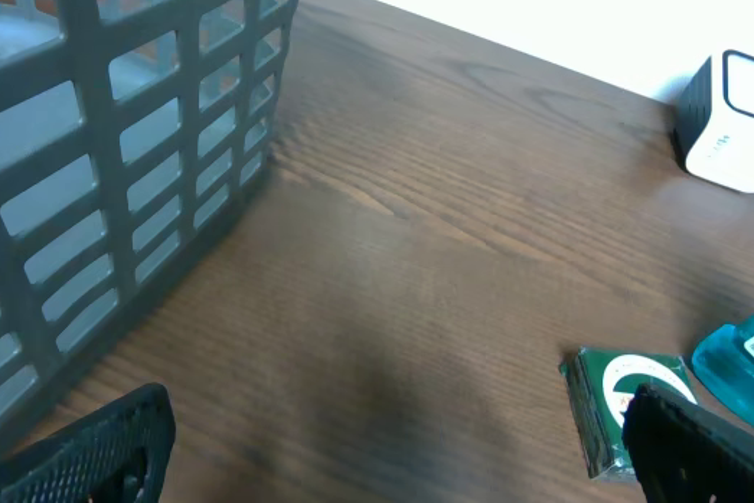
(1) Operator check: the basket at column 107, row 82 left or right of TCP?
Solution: That's left.
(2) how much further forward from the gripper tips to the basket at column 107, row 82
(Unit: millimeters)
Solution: Around 54 millimeters forward.
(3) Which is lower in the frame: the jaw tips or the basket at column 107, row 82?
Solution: In the frame, the jaw tips appear lower than the basket at column 107, row 82.
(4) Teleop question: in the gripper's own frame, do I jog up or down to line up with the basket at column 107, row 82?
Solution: It's up in the gripper's frame.
